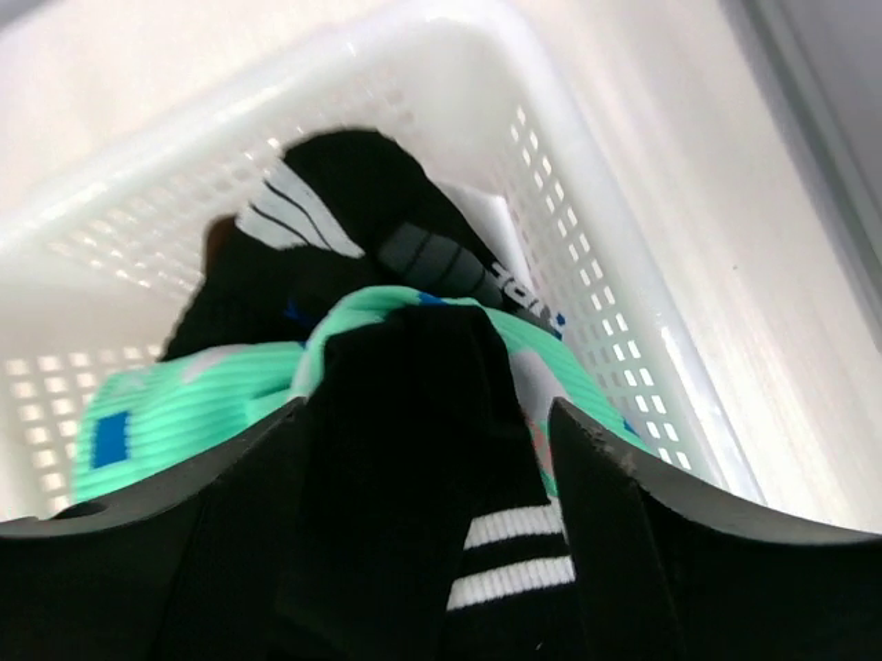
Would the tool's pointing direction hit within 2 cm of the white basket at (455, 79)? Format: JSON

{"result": false}

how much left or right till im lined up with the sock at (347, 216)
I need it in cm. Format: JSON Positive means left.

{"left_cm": 3.4}

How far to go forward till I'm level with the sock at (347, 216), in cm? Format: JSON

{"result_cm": 9.8}

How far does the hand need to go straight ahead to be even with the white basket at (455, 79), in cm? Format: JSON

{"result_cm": 12.2}

